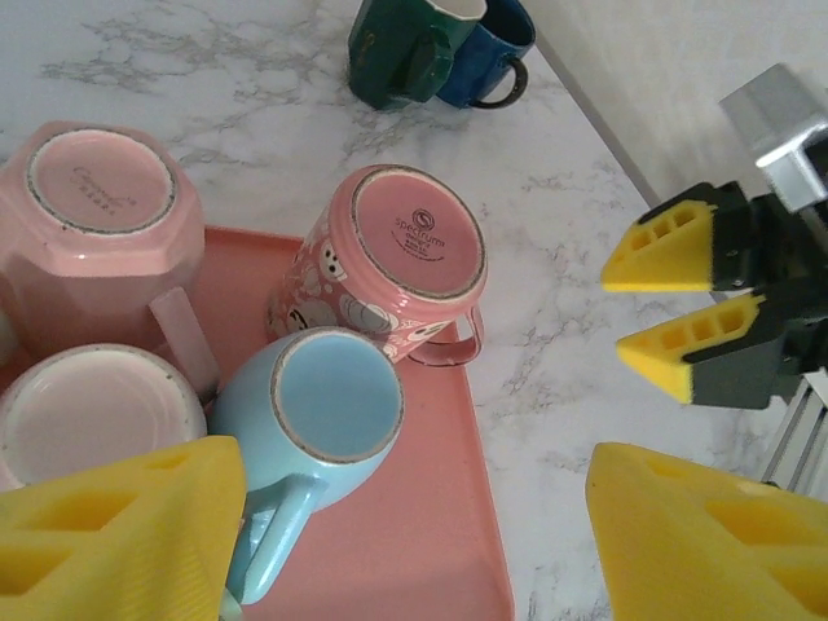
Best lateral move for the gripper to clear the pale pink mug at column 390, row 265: right.
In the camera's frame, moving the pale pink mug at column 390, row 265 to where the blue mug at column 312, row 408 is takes 28 mm left, 57 mm down and 31 mm back.
